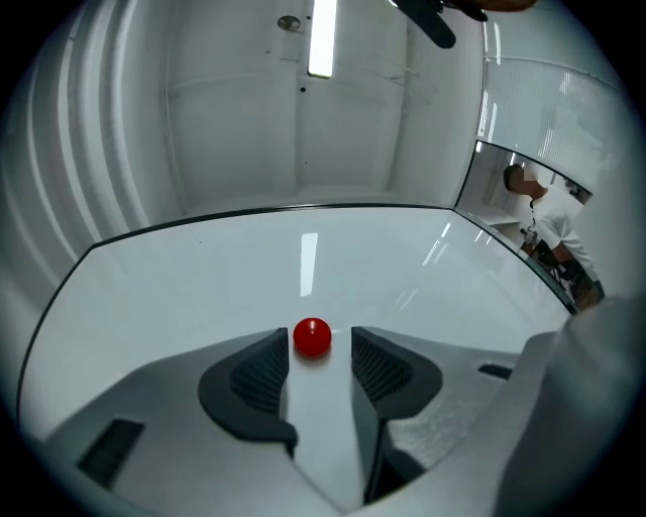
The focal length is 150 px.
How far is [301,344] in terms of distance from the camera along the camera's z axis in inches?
4.09

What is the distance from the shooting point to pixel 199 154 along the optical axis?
122.9 cm

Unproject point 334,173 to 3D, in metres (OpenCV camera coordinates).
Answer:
(0.169, -1.221, 2.075)

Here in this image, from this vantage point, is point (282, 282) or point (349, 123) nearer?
point (282, 282)

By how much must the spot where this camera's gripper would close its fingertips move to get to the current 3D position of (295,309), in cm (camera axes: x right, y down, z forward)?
(-3.5, -0.1, 3.2)

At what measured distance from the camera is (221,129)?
3.852 feet

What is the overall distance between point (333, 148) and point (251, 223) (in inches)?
83.32

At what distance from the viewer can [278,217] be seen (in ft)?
0.952

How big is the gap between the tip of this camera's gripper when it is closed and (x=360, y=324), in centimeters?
3.8

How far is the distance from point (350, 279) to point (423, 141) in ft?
8.349

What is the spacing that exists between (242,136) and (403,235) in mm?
1952

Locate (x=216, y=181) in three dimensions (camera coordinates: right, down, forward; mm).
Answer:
(-1280, -902, 1506)

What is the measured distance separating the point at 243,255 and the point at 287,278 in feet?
0.249

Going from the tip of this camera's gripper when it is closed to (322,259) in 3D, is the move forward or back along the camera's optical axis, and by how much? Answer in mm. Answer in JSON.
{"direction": "forward", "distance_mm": 94}

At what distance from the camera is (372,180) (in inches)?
91.50

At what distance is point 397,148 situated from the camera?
6.681ft

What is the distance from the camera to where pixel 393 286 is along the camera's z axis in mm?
174

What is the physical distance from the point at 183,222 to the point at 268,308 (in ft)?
0.994

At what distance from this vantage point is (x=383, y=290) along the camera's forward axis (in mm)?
168

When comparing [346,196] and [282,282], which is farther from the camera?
[346,196]

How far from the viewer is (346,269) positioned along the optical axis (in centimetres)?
19.1

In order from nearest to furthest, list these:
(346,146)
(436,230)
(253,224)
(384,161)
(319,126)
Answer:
(253,224), (436,230), (319,126), (346,146), (384,161)

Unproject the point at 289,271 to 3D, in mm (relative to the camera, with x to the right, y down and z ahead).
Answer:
(-41, 18, 181)

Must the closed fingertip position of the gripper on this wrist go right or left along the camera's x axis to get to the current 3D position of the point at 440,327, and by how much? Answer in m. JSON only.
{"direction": "right", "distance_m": 0.117}

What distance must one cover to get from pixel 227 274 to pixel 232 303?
0.046 meters

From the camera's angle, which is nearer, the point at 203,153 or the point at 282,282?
the point at 282,282

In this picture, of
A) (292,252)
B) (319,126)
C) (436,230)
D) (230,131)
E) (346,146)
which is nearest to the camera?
(292,252)
